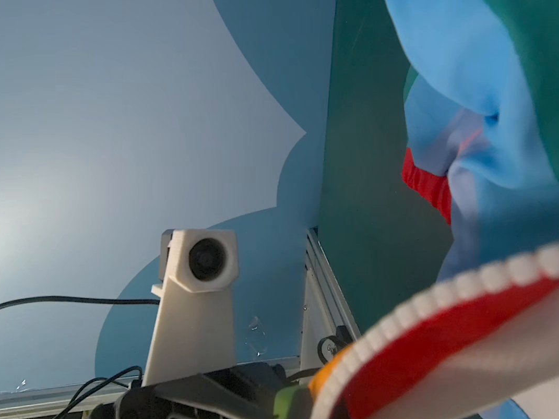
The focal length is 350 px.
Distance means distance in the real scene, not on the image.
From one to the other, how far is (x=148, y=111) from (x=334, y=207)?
0.978 feet

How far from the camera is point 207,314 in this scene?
0.180 meters

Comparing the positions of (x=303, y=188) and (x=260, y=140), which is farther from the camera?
(x=303, y=188)

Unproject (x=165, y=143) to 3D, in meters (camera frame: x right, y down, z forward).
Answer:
(-0.169, -0.095, 0.545)

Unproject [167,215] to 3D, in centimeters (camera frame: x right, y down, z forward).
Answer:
(-18.0, 0.7, 59.6)

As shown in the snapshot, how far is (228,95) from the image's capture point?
0.524 metres

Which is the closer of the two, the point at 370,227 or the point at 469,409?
the point at 469,409

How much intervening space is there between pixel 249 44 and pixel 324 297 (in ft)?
1.183

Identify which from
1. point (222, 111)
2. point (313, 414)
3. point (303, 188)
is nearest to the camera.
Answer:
point (313, 414)

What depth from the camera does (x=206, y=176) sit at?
1.893 ft

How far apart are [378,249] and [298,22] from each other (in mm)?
327

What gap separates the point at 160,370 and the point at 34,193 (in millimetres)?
502

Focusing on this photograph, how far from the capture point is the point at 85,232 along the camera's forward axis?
23.19 inches

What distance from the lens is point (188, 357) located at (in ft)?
0.573

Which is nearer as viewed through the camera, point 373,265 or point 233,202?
point 373,265

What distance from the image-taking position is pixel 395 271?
0.308 m

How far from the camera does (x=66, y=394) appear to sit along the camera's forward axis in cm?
71.1

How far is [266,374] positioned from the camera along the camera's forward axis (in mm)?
169

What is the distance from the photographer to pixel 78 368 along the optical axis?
2.304 feet

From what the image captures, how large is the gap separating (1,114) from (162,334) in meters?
0.494

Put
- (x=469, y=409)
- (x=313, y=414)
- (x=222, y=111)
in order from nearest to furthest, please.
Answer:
(x=313, y=414)
(x=469, y=409)
(x=222, y=111)

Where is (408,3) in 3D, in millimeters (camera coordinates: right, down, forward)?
(43, -64, 111)

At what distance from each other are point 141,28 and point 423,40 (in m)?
0.470
